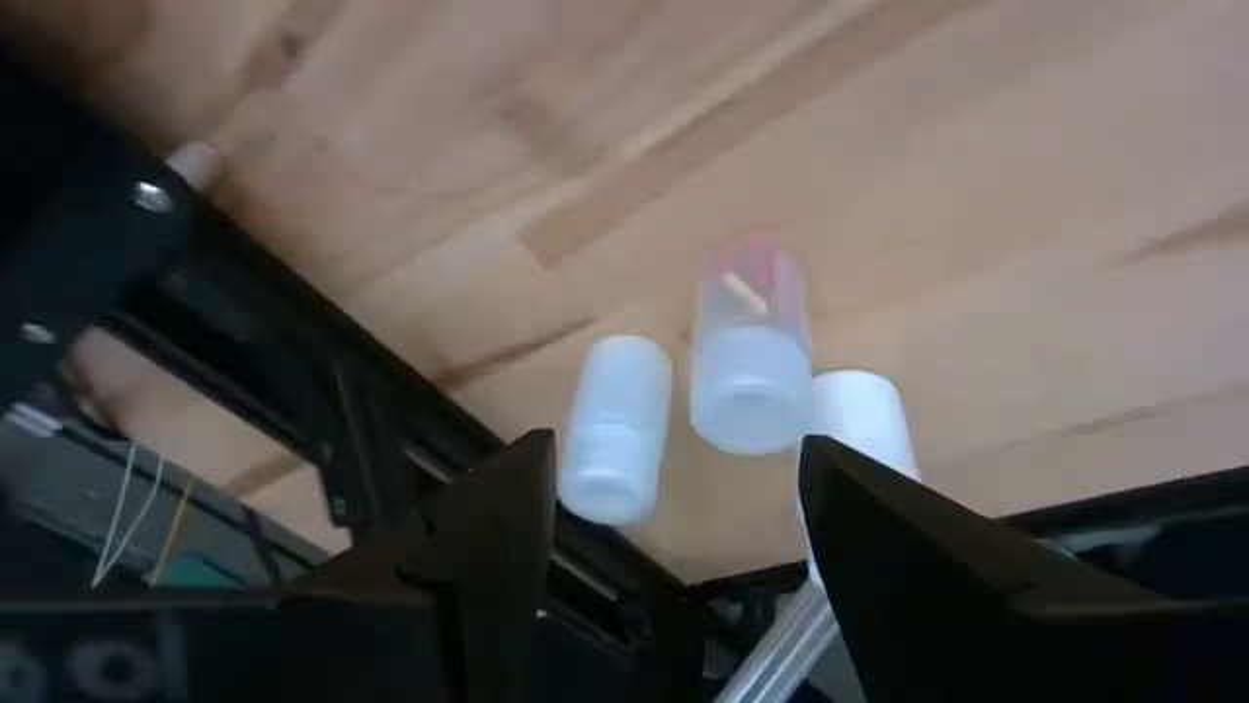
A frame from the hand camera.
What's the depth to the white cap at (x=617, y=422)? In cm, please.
approx. 20.6 centimeters
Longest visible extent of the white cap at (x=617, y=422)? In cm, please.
approx. 6.9 centimeters
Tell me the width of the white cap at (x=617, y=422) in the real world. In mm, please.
approx. 32 millimeters
